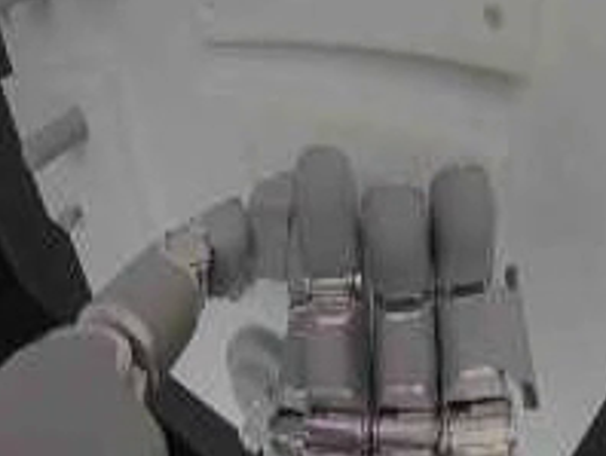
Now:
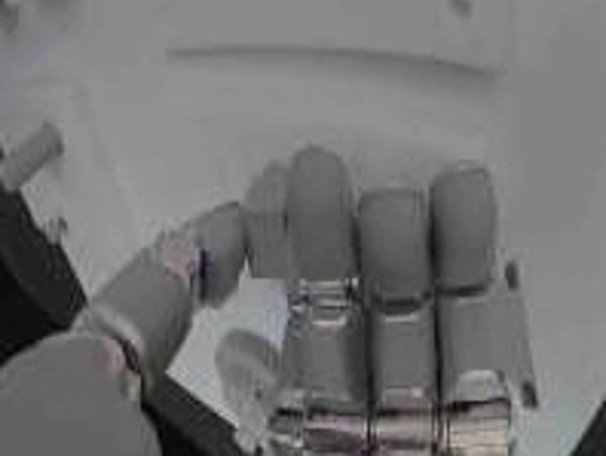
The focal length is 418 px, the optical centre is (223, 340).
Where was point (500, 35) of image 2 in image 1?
[522, 48]
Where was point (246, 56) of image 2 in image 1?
[283, 53]
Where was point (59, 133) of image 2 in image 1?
[85, 118]
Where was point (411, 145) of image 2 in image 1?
[436, 146]
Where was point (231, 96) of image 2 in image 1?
[264, 91]
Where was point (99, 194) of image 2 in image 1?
[120, 181]
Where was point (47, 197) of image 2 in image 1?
[65, 183]
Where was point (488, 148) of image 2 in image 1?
[506, 153]
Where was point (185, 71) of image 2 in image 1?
[220, 64]
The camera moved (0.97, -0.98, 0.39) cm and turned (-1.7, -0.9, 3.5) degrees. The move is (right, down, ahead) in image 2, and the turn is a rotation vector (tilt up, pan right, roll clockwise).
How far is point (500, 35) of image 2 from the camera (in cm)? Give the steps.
In image 1: (522, 48)
Lens distortion: too large to triangulate
Estimated depth ≈ 6.5 cm
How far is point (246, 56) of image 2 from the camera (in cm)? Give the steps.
In image 1: (283, 53)
Lens distortion: too large to triangulate
Estimated depth ≈ 11.8 cm
